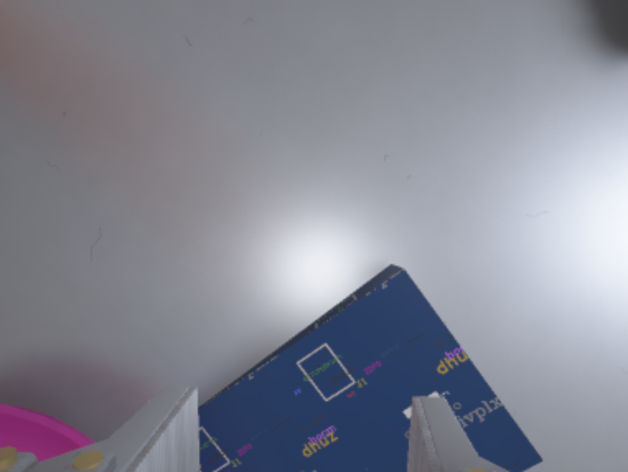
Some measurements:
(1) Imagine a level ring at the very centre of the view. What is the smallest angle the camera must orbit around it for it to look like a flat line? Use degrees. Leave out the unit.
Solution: 90
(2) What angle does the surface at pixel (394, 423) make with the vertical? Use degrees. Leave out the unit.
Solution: 77
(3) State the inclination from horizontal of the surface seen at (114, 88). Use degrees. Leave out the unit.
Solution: 0
